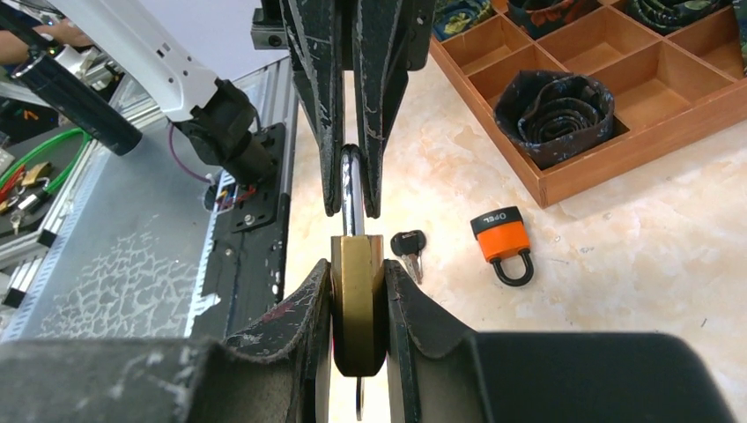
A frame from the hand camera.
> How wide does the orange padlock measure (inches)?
1.6
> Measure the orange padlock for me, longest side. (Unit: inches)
2.8
